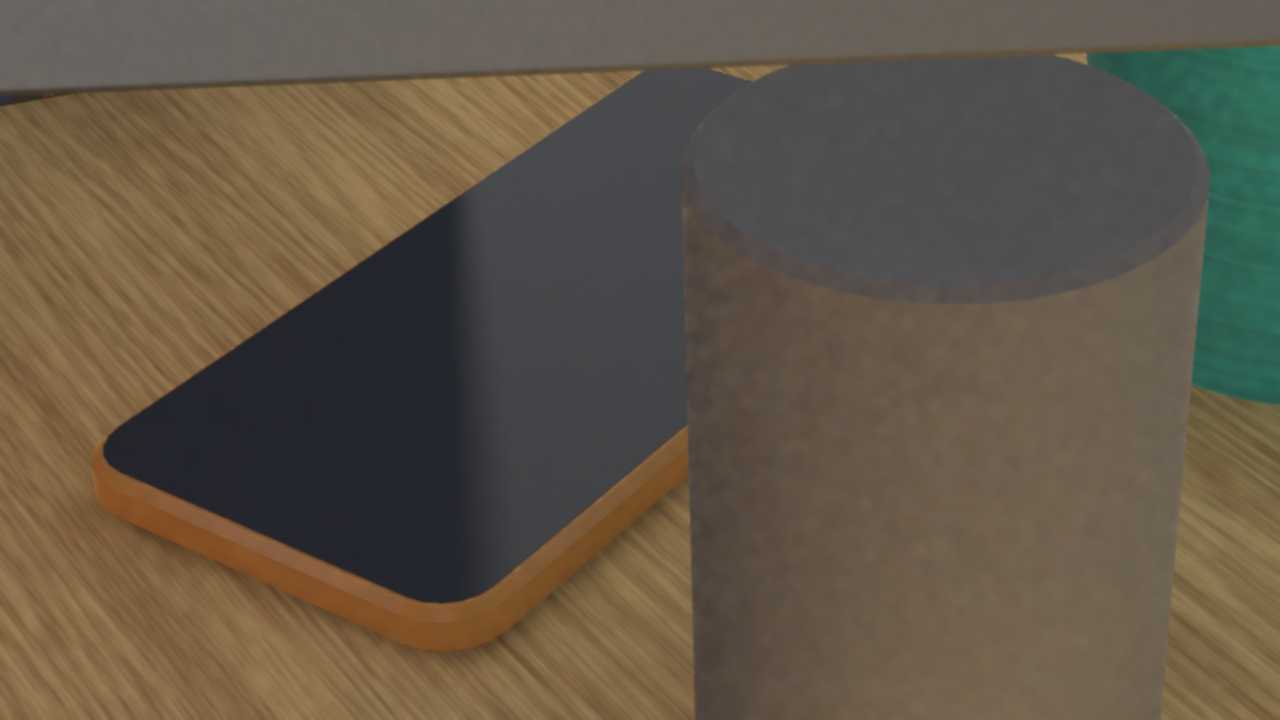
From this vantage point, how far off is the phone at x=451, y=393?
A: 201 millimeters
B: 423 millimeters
B
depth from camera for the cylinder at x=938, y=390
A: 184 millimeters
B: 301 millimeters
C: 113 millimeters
B
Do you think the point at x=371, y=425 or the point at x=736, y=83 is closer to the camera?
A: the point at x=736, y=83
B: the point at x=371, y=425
B
